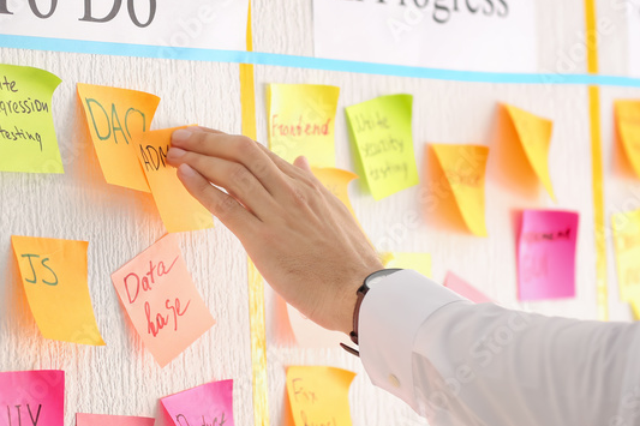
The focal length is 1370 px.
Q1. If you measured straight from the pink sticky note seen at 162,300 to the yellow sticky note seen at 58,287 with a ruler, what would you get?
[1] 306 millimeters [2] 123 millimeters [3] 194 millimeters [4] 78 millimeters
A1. 4

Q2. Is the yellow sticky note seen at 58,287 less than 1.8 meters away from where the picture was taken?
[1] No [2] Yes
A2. 2

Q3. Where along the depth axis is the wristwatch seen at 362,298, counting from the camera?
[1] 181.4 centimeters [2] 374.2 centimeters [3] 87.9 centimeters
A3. 3

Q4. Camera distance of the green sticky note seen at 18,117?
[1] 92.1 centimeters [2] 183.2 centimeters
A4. 1

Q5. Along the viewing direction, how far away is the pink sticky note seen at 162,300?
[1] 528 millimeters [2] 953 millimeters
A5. 2

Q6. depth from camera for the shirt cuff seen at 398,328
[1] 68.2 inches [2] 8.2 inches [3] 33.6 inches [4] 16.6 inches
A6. 3

